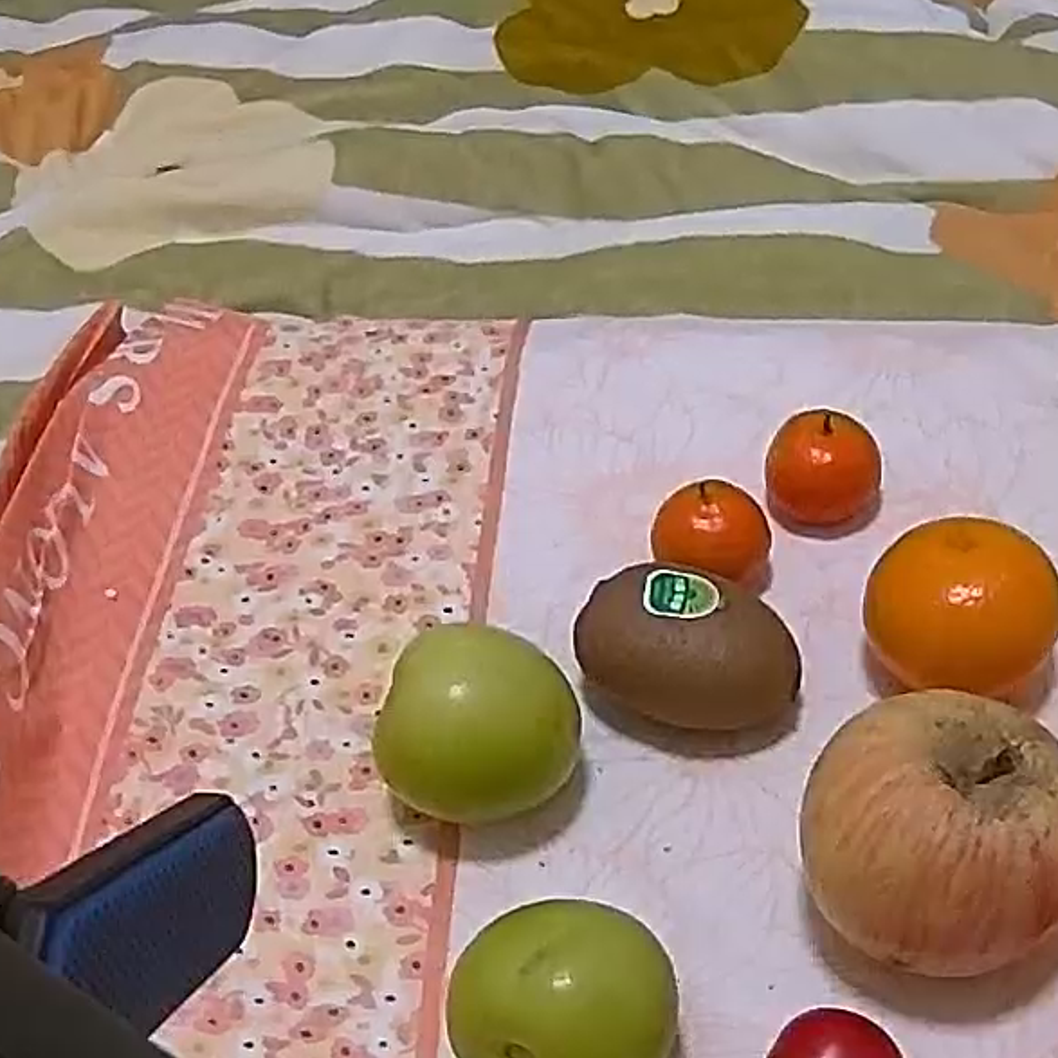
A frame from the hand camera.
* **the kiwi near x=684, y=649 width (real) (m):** 0.04
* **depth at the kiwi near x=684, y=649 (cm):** 37
